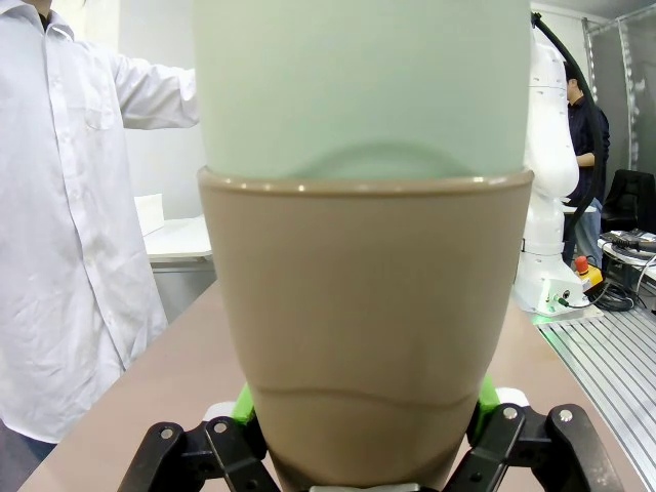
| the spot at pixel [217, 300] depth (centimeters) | 70 |
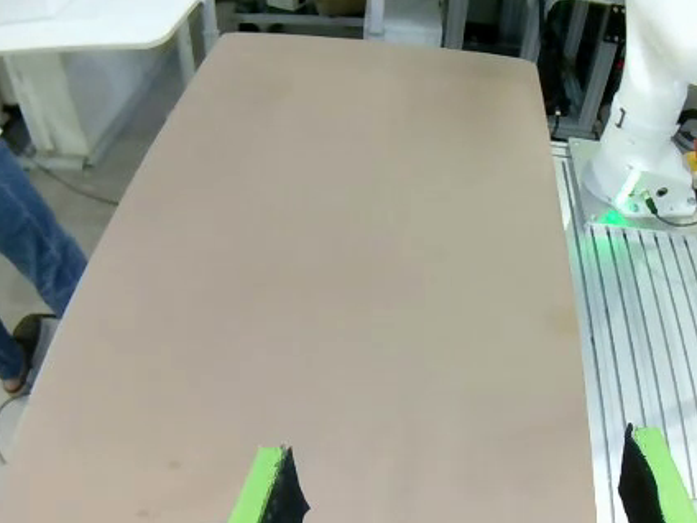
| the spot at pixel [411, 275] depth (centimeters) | 70 |
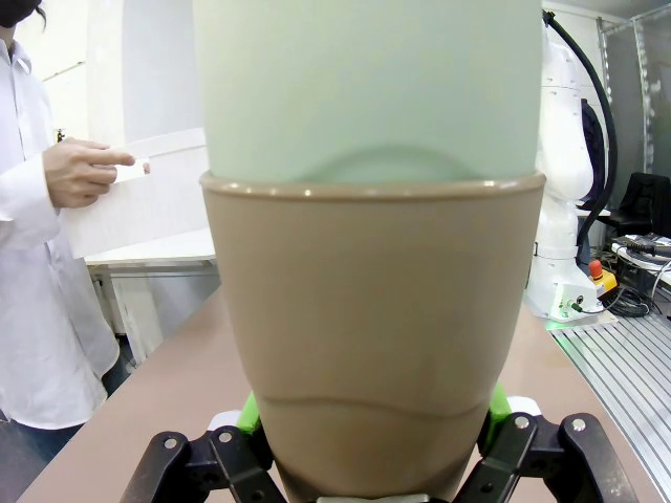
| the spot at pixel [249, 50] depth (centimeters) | 6 |
